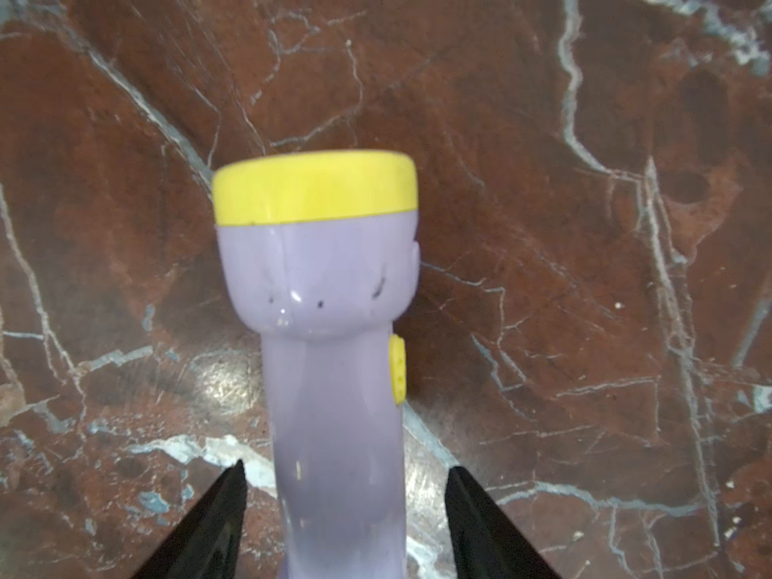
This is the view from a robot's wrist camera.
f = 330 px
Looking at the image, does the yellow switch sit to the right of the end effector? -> Yes.
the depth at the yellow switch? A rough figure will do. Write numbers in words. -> Eight centimetres.
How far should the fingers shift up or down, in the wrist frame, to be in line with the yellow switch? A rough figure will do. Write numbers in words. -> Up by four centimetres.
